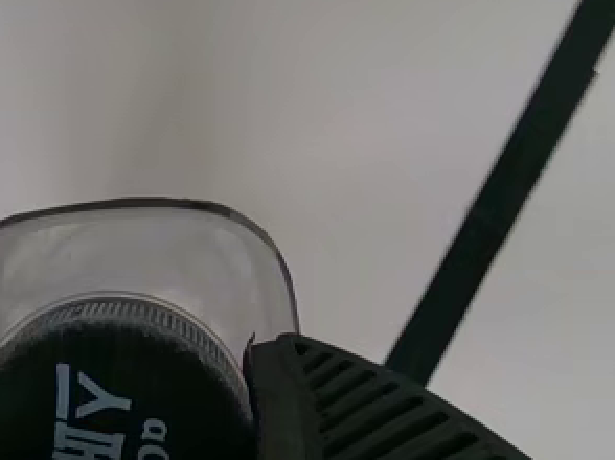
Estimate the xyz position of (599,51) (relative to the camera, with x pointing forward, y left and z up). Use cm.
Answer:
(34.7, -11.1, 6.8)

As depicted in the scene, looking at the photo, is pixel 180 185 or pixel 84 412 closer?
pixel 84 412

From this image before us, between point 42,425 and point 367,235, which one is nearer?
point 42,425

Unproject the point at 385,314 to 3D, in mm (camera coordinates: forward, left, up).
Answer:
(323, -29, -33)

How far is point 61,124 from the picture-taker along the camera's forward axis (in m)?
0.303

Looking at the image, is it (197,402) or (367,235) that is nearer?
(197,402)

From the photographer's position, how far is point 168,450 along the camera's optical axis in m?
0.094

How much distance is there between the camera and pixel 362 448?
0.090 m

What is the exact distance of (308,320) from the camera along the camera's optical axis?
0.316 meters

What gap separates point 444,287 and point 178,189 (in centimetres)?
10.9

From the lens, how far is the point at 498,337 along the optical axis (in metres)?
0.332

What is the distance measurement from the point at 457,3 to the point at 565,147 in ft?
0.229

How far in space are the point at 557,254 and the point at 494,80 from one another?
0.071 m

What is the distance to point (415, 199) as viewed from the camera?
32.8 cm

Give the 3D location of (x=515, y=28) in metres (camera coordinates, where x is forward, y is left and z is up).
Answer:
(0.340, -0.078, 0.077)

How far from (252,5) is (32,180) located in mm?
106

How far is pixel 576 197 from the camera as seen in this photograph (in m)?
0.341

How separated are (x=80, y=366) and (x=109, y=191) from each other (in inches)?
8.69

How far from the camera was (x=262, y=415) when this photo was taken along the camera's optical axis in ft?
0.317

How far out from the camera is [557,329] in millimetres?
337

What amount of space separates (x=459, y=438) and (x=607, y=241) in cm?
27.0
